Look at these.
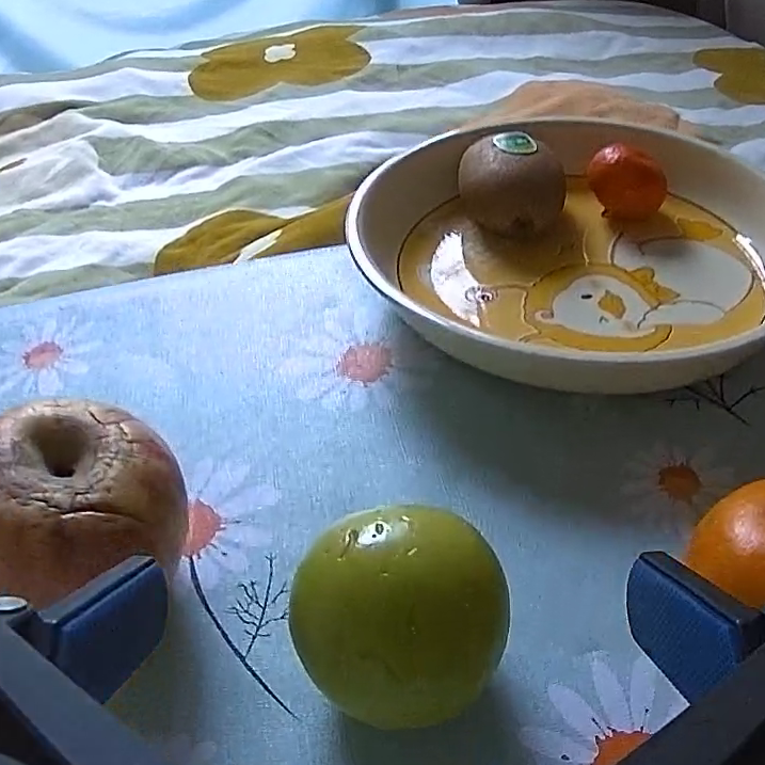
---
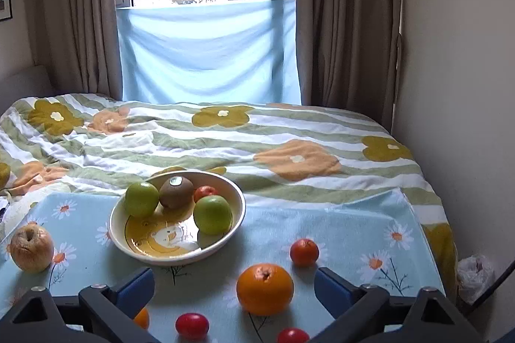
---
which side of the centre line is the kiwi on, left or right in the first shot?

Right

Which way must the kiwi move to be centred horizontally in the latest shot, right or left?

Right

